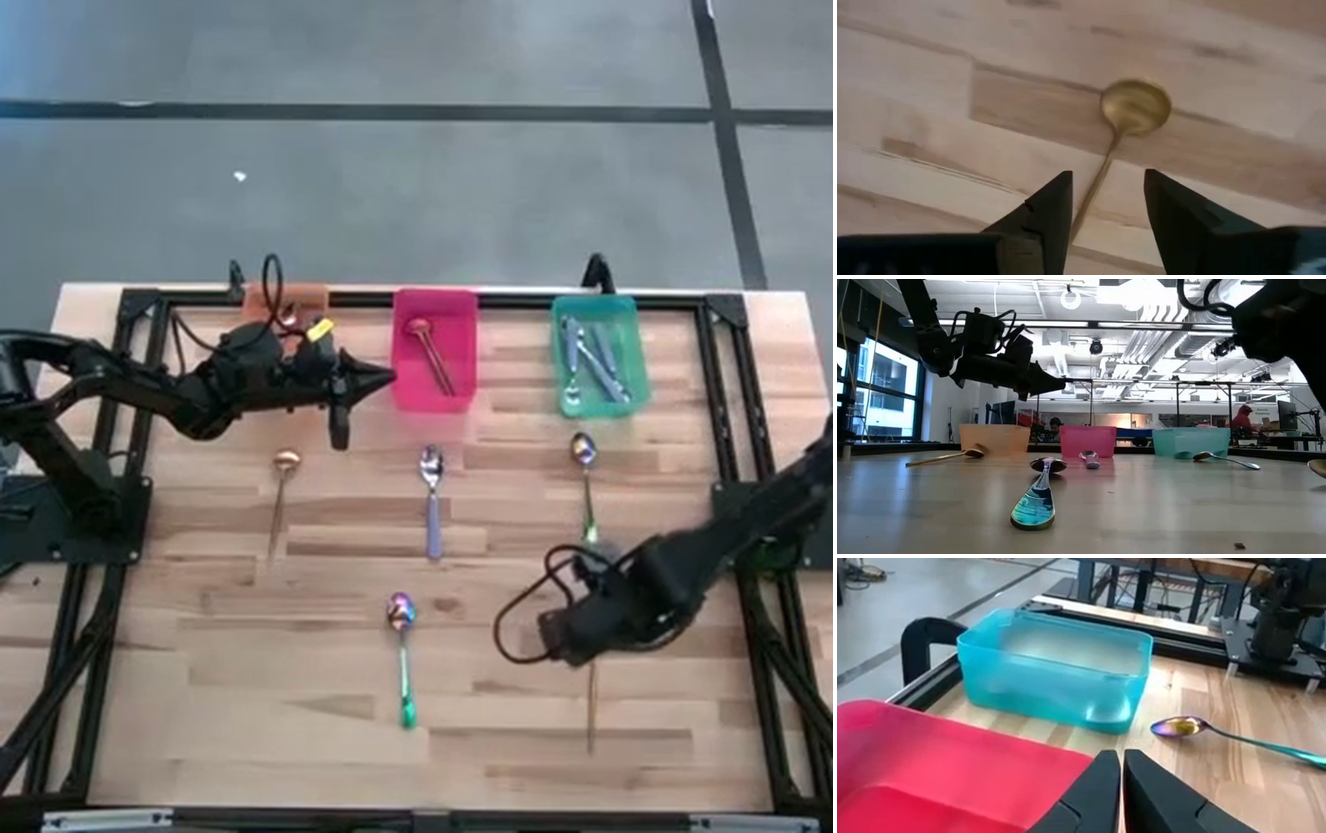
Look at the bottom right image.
Are the camera and the pink bin located at column 922, row 777 more than 200 millimeters apart? True or false?

true

the spot at column 1300, row 558 vs the spot at column 1238, row 627, which is further away

spot at column 1238, row 627

Is the spot at column 1172, row 771 more distant from the camera than 500 millimeters? True or false?

false

Find which of the spot at column 964, row 611 and the spot at column 953, row 727 lies farther from the camera.

spot at column 964, row 611

How far is the spot at column 1124, row 694 from where the picture was taken in mm? Roughly is fine. Just the number.

371

Estimate the distance between the camera and the spot at column 882, row 659. In mm, please. Roughly is fine. Just the number.

2296

